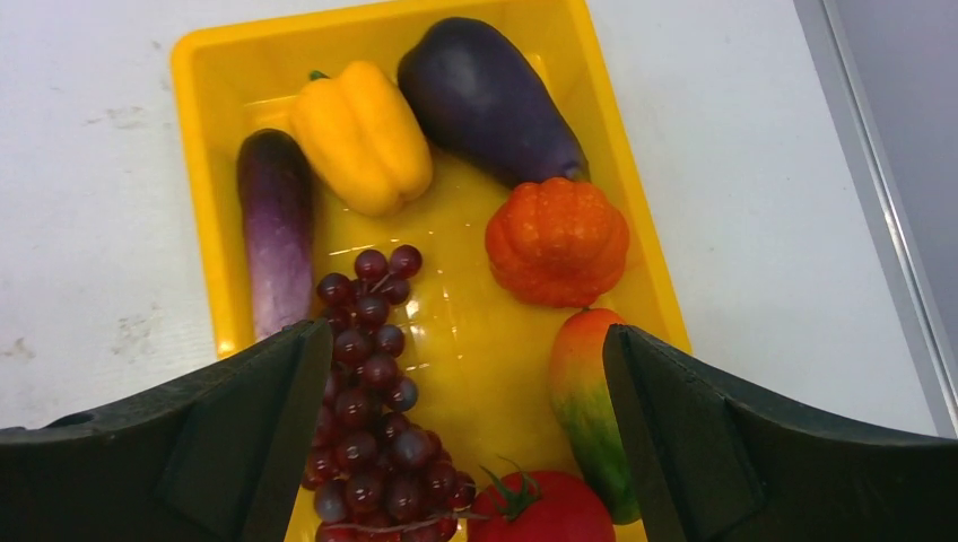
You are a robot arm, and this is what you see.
If the dark eggplant at (490, 119) were spun around to face directly away from the slim purple eggplant at (273, 174), which side of the picture would it be facing, left or right?
Answer:
right
Splitting the image down the middle, would the left piece hold less or more of the slim purple eggplant at (273, 174) than the right piece?
Answer:
more
